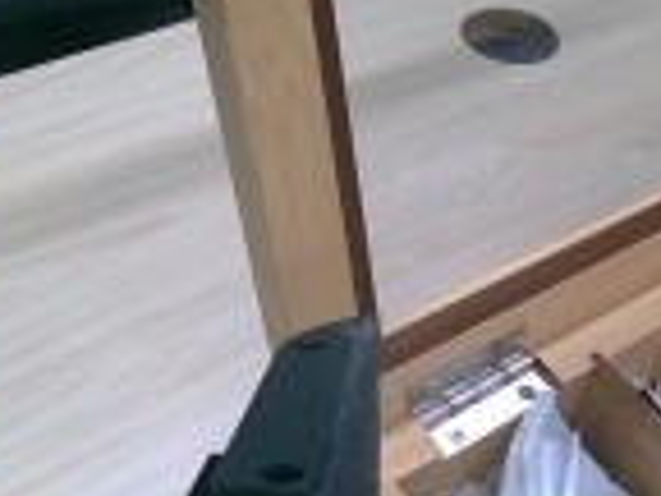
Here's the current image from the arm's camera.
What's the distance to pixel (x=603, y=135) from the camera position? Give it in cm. Looks like 27.1 centimeters.
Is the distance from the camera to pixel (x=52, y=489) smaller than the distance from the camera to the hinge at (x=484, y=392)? No.
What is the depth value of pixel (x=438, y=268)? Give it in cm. Its depth is about 24.8 centimeters.
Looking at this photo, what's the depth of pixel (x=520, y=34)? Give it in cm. Its depth is about 24.9 centimeters.
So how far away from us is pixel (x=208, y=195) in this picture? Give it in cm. About 41.0 centimeters from the camera.
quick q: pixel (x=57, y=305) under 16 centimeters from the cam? No.
